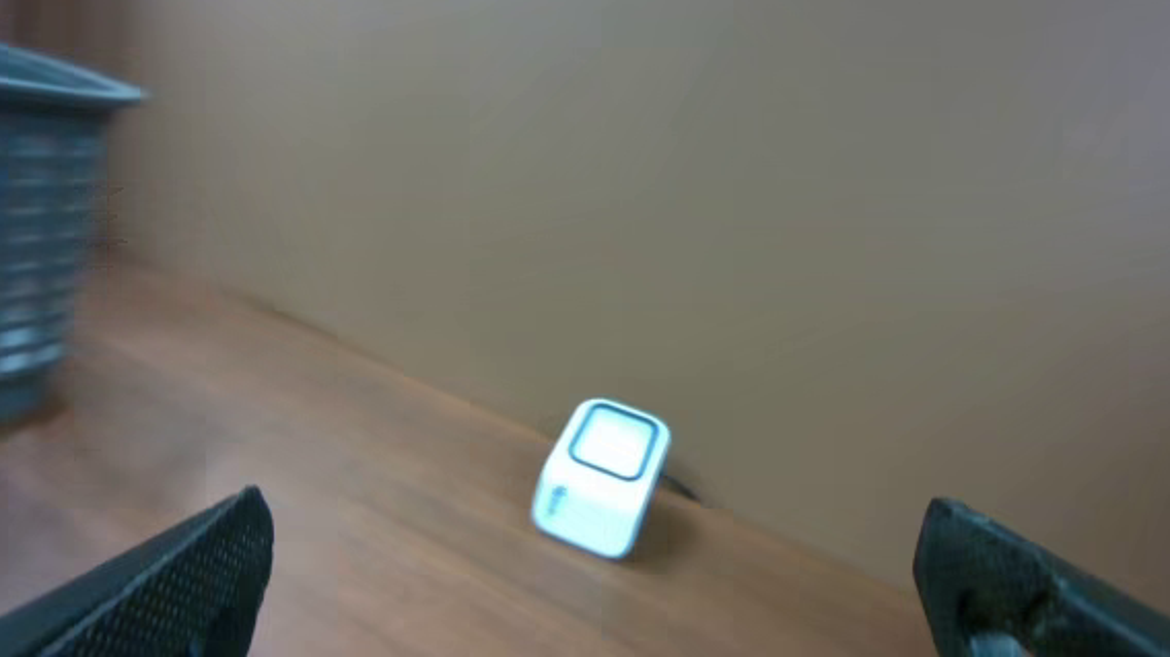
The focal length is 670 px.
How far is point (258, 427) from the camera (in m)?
0.618
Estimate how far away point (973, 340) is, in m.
0.570
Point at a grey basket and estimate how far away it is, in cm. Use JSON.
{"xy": [27, 104], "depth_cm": 46.2}
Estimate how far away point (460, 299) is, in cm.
76.3
